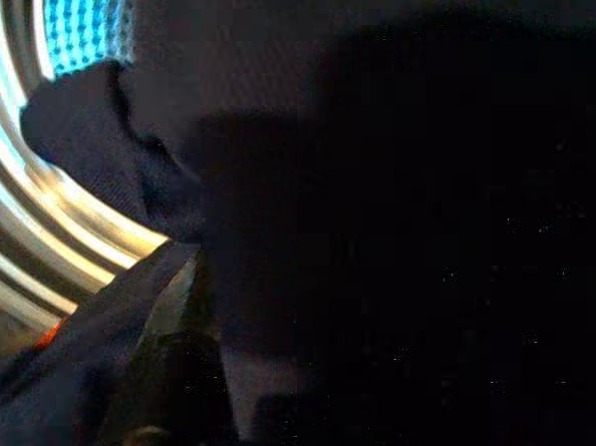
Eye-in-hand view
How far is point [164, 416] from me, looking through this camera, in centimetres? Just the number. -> 5.4
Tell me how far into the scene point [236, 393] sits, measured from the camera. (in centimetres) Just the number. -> 6.4
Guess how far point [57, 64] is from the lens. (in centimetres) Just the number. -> 37.3
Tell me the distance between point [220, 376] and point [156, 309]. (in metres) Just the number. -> 0.016
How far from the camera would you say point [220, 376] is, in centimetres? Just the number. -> 6.5
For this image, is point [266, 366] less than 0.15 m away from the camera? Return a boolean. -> True
